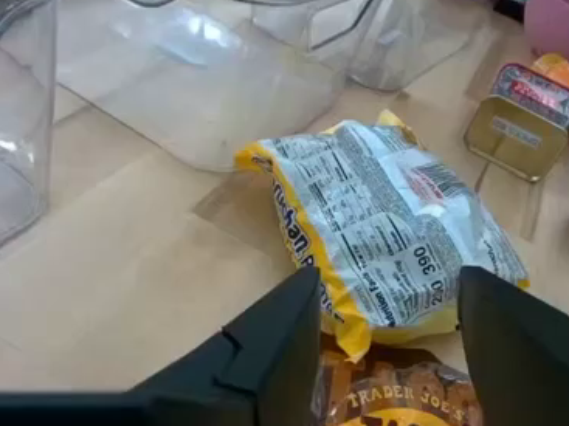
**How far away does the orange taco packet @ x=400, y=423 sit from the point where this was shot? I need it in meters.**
0.191 meters

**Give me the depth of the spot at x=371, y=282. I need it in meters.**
0.204 meters

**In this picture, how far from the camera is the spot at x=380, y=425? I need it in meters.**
0.189 meters

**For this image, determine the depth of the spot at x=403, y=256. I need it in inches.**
8.2 inches

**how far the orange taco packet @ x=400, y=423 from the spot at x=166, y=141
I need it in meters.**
0.195 meters

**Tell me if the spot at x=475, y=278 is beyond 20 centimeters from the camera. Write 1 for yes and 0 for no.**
0

